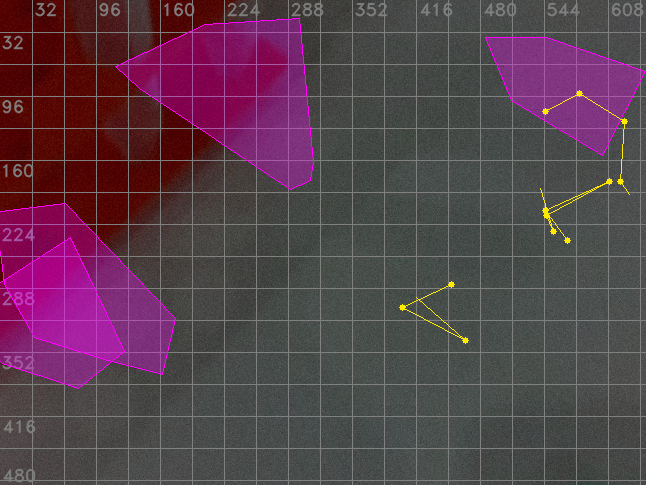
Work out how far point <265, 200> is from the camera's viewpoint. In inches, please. 11.0 inches.
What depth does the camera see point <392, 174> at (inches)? 11.3 inches.
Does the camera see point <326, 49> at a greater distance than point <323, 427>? Yes.
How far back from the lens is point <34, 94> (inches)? 8.8 inches.
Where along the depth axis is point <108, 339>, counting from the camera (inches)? 10.1 inches.
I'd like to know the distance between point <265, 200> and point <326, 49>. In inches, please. 2.2 inches.
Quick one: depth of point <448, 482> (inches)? 9.7 inches.
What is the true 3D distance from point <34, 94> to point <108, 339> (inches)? 2.7 inches.
